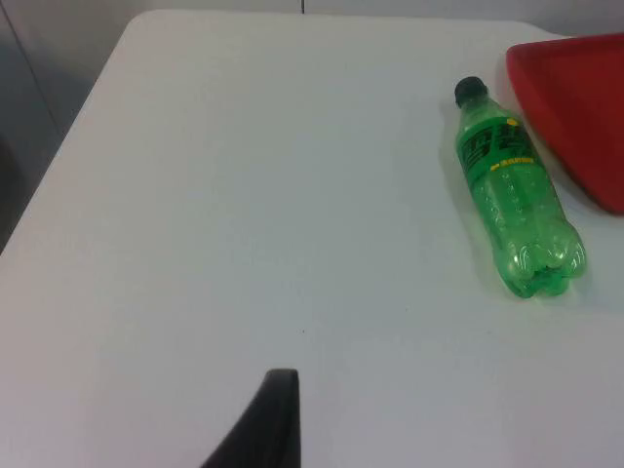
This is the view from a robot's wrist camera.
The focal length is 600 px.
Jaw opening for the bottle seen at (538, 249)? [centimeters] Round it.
6 cm
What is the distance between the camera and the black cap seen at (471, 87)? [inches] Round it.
23 in
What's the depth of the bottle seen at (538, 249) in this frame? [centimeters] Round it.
45 cm
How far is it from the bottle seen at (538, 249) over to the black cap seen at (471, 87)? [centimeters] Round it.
21 cm
